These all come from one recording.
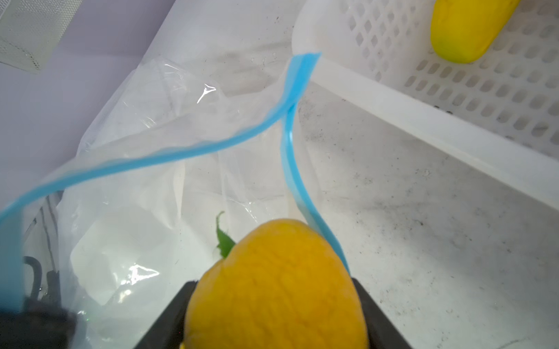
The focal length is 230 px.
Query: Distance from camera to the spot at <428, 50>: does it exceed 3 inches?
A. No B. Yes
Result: B. Yes
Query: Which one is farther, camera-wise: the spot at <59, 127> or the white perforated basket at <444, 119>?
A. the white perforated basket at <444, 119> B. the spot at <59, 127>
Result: B. the spot at <59, 127>
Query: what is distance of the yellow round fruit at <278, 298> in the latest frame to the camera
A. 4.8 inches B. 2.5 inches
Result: B. 2.5 inches
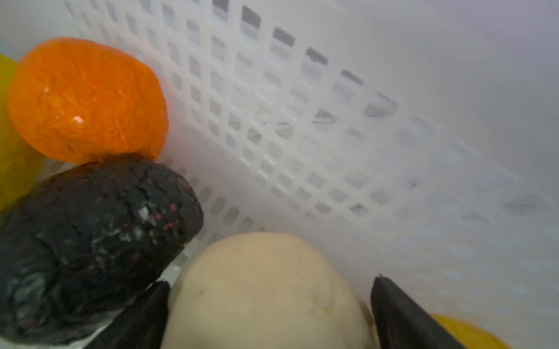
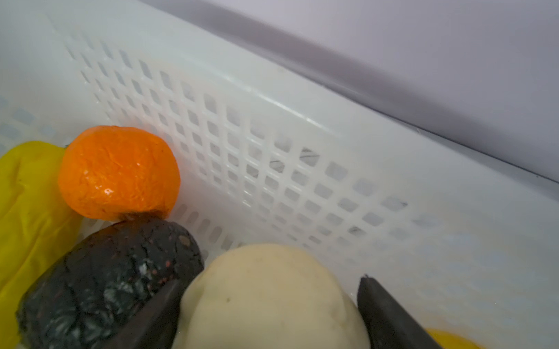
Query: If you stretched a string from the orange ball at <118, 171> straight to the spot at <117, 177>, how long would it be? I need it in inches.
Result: 0.1 inches
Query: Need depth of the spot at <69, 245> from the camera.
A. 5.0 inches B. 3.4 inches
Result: A. 5.0 inches
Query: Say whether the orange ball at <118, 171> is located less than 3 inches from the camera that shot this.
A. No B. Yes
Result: A. No
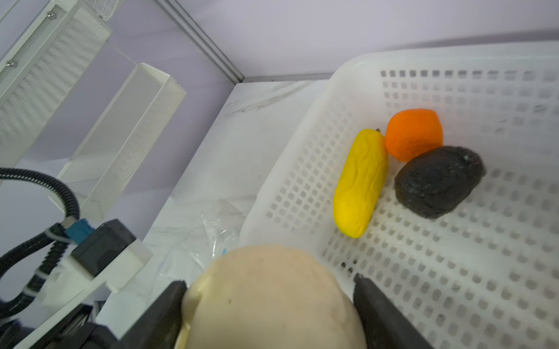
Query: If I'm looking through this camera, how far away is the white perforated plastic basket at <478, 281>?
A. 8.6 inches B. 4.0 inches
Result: A. 8.6 inches
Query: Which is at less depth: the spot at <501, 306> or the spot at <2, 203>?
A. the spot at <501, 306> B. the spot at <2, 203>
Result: A. the spot at <501, 306>
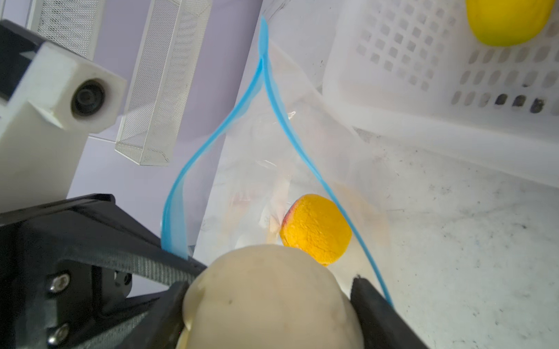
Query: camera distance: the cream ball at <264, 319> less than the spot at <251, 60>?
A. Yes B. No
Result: A. Yes
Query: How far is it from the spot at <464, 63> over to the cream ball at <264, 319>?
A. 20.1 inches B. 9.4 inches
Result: B. 9.4 inches
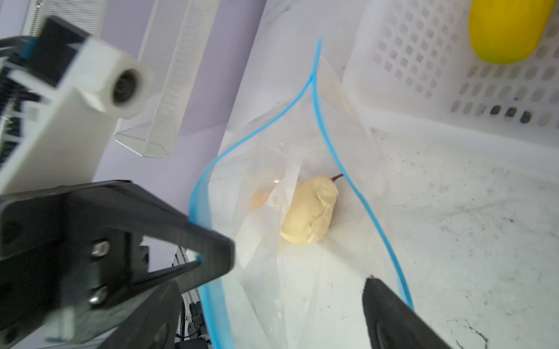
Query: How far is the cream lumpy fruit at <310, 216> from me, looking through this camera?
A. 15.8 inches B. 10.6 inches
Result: B. 10.6 inches
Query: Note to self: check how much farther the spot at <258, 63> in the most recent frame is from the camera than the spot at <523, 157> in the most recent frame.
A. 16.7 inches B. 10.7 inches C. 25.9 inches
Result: A. 16.7 inches
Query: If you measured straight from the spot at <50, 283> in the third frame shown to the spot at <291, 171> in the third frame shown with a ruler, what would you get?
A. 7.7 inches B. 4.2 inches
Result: B. 4.2 inches
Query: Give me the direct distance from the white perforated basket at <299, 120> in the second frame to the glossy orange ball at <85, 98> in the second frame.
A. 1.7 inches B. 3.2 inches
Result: B. 3.2 inches
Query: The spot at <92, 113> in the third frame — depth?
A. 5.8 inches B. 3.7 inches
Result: A. 5.8 inches
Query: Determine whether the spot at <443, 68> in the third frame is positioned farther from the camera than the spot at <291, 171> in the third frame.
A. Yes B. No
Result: A. Yes
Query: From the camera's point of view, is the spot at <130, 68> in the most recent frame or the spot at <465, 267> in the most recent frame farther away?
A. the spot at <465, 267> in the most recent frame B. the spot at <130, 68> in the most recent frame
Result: A. the spot at <465, 267> in the most recent frame
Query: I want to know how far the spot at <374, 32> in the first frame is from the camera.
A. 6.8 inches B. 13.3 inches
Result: A. 6.8 inches
